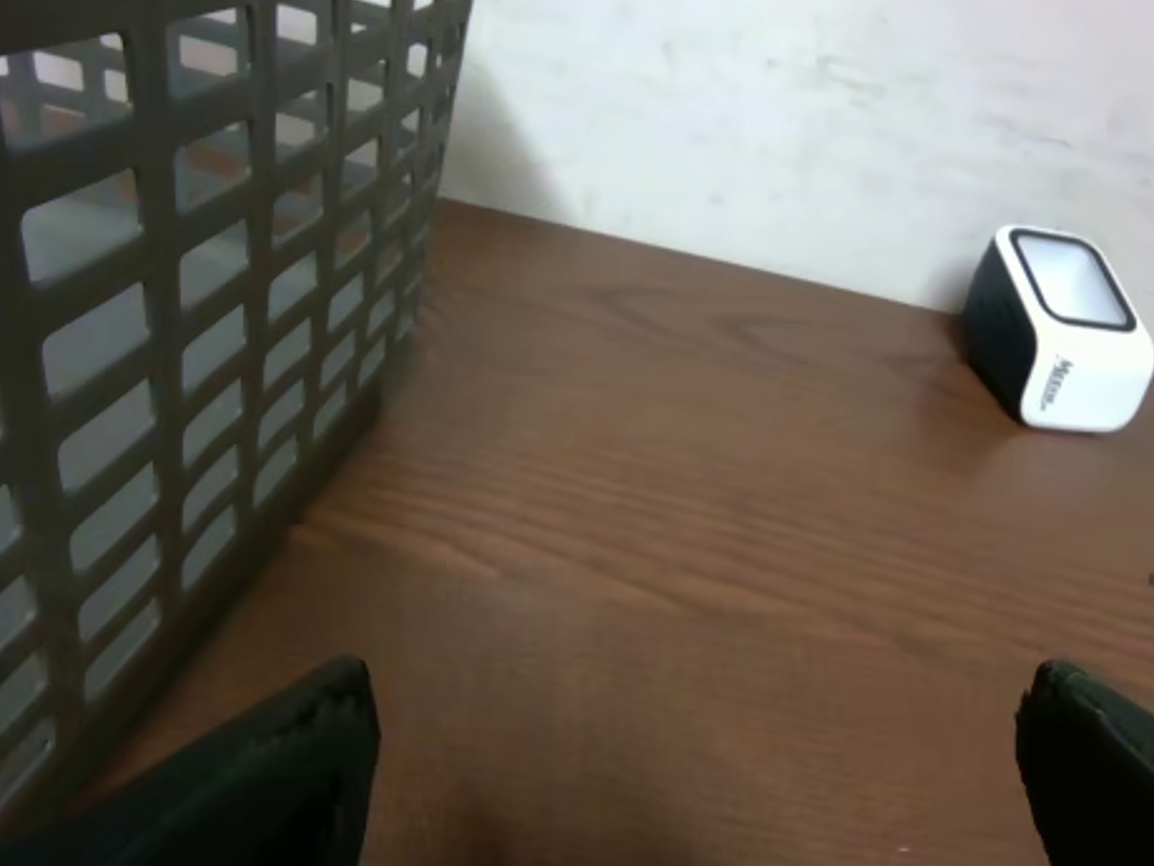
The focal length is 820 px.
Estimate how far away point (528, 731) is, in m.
0.27
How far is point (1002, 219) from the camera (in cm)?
58.8
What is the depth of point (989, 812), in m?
0.28
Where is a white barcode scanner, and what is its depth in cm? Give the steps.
Pixel: (1057, 340)
Edge pixels: (964, 312), (1153, 350)
Span in the image = sqrt((1153 - 964)^2 + (350 - 312)^2) = 193 px
Real span: about 12.0 cm
Depth = focal length * real span / span in the image = 820 * 12.0 / 193 = 51.0 cm
